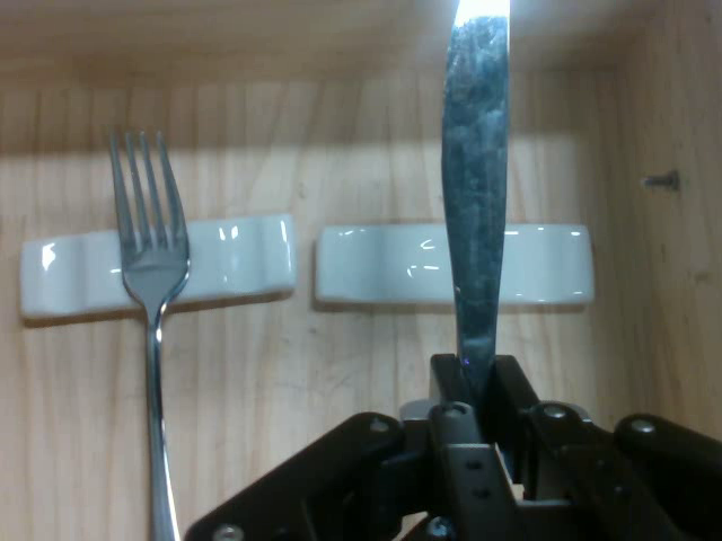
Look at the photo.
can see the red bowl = Nope.
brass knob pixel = Not in view.
camera depth of the surface at (609,30) = 27 centimetres.
depth reading for the surface at (28,438) = 27 centimetres.
fork visible = Yep.
